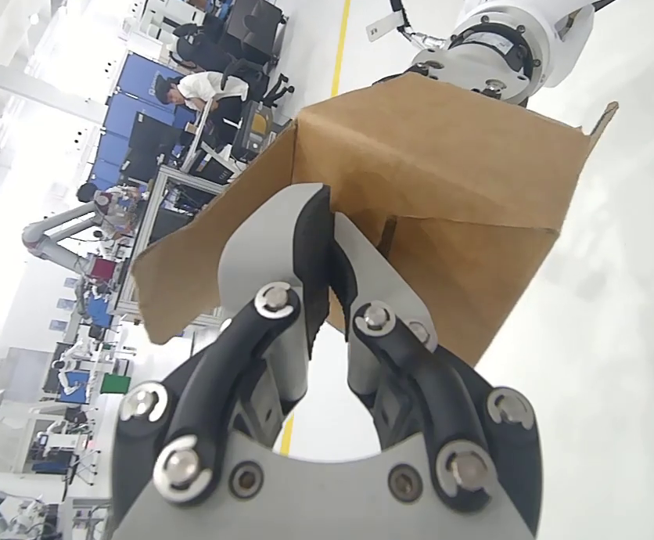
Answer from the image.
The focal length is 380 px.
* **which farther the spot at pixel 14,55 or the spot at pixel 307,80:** The spot at pixel 14,55
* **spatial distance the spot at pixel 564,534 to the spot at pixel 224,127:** 11.0 feet
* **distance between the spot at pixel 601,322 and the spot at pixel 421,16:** 7.1 feet
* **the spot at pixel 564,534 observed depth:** 1.3 feet
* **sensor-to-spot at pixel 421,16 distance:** 6.4 feet
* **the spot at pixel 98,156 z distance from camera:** 21.3 feet
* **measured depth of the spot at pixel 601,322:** 1.3 feet
